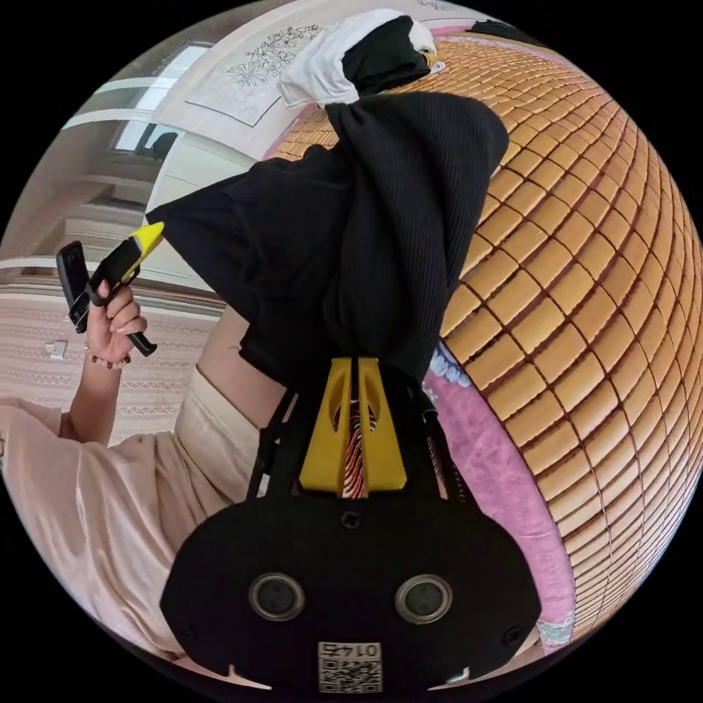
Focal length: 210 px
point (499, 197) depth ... 4.2 inches
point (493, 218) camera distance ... 4.4 inches
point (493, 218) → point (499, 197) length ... 1.0 inches
